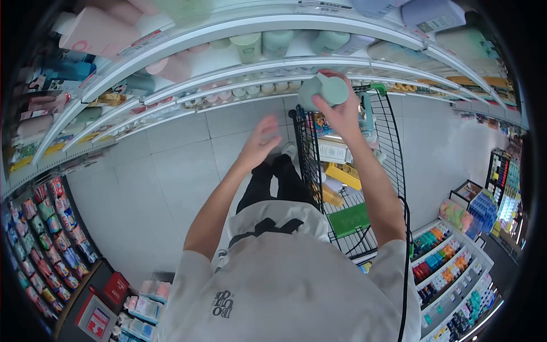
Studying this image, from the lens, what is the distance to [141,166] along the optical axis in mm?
1373

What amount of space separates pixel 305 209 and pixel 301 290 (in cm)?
35.9

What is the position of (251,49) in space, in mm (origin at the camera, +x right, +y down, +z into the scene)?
(-40, -324, 363)

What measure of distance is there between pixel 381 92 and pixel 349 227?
25.96 inches

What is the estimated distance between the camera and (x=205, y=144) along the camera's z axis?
133.6 cm

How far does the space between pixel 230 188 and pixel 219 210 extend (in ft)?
0.189

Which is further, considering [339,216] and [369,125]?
[339,216]

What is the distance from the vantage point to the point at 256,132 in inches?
16.35

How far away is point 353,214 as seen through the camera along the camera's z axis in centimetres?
85.4

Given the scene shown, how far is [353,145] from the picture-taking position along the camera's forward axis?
307 mm

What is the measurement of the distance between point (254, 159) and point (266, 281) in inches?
10.01

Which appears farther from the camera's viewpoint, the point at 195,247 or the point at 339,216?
the point at 339,216

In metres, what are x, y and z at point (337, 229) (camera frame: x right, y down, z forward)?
(0.364, 0.280, 0.819)

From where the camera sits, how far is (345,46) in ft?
1.244

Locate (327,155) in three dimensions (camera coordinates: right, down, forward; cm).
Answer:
(25.7, -8.2, 69.8)

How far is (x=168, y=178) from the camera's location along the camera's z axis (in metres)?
1.432

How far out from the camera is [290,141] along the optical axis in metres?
1.344

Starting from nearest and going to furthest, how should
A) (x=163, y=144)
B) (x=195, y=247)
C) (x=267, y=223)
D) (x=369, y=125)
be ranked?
(x=195, y=247) < (x=267, y=223) < (x=369, y=125) < (x=163, y=144)

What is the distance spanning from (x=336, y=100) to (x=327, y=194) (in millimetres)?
679

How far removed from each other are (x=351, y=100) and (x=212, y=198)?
347 mm

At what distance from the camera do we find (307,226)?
0.498 m

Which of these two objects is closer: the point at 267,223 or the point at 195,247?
the point at 195,247

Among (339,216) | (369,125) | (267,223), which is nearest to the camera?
(267,223)
